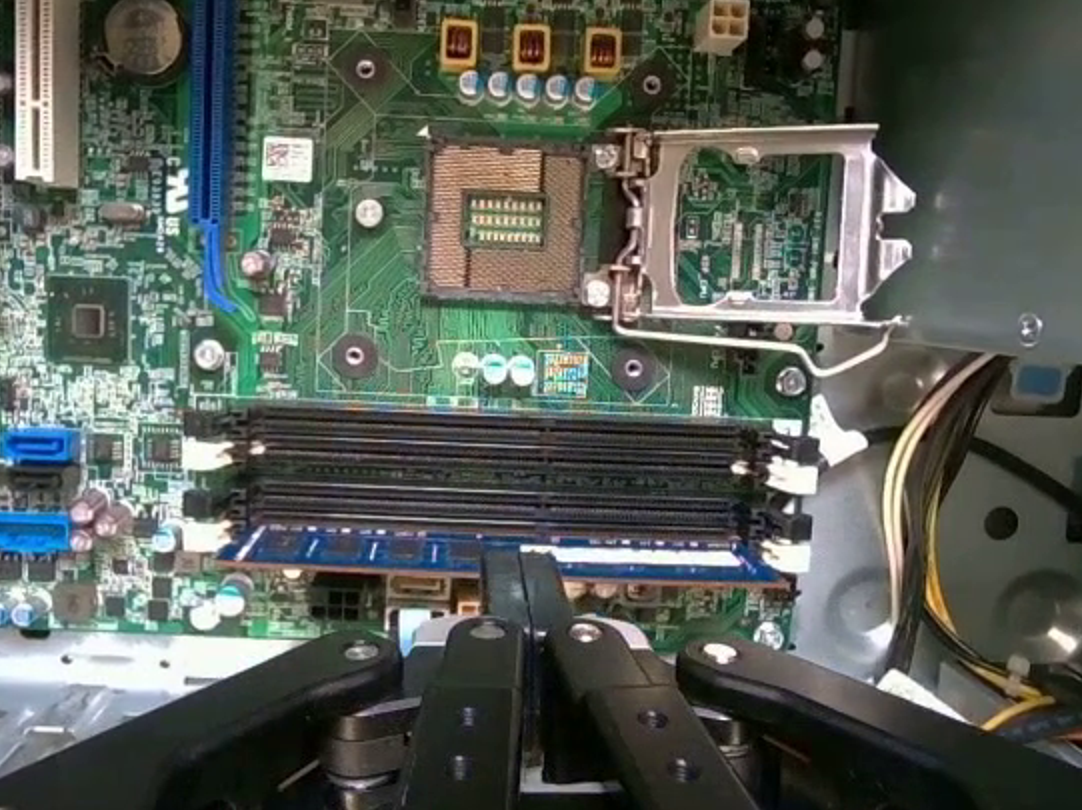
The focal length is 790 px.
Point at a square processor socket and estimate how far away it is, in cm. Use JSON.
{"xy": [507, 201], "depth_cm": 20.8}
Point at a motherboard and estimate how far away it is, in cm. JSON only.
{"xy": [271, 211], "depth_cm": 20.8}
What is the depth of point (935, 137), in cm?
17.8
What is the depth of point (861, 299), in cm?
18.7
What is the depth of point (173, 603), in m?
0.218
